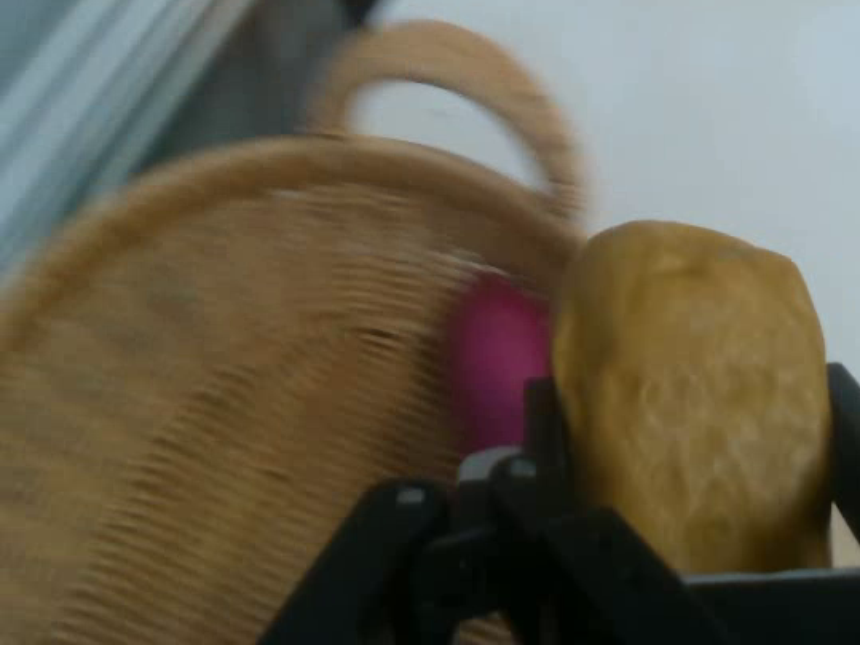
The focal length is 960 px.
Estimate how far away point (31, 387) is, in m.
0.383
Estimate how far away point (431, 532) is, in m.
0.126
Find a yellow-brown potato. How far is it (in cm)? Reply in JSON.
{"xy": [694, 391], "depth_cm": 15.5}
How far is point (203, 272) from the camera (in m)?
0.399
